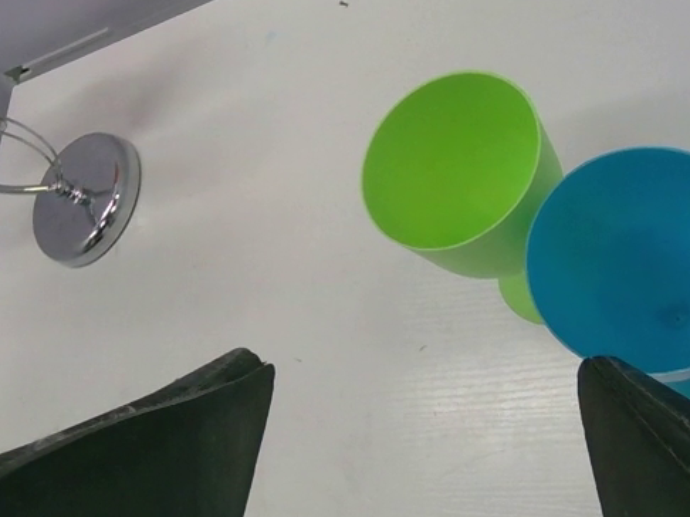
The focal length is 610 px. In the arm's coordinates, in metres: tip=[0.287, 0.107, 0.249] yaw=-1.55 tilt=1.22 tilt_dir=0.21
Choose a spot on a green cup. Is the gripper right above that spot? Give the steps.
Green cup: pixel (460, 166)
Spot straight below the gripper: (619, 433)
Gap right in the picture: about -0.042 m
Gap up in the picture: about 0.122 m
Picture right, in the arm's axes = (cos(yaw), sin(yaw)) = (cos(-1.55), sin(-1.55)) = (0.021, -1.000)
Picture up, in the arm's axes = (-sin(yaw), cos(yaw)) = (1.000, 0.021)
Move = gap right * picture right + gap up * picture up = -0.042 * (0.021, -1.000) + 0.122 * (1.000, 0.021) = (0.121, 0.045) m
New position = tip + move = (0.287, 0.107) + (0.121, 0.045) = (0.408, 0.152) m
Length of the move = sqrt(0.121^2 + 0.045^2) = 0.129 m
Lined up (within 0.02 m)? 0.129 >= 0.02, so no
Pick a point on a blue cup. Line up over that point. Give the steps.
Blue cup: pixel (648, 252)
Spot straight below the gripper: (619, 433)
Gap right in the picture: about 0.038 m
Gap up in the picture: about 0.073 m
Picture right, in the arm's axes = (cos(yaw), sin(yaw)) = (cos(-1.55), sin(-1.55)) = (0.021, -1.000)
Picture up, in the arm's axes = (-sin(yaw), cos(yaw)) = (1.000, 0.021)
Move = gap right * picture right + gap up * picture up = 0.038 * (0.021, -1.000) + 0.073 * (1.000, 0.021) = (0.074, -0.036) m
New position = tip + move = (0.287, 0.107) + (0.074, -0.036) = (0.361, 0.071) m
Length of the move = sqrt(0.074^2 + (-0.036)^2) = 0.082 m
Lined up to begin with (within 0.02 m)? 0.082 >= 0.02, so no
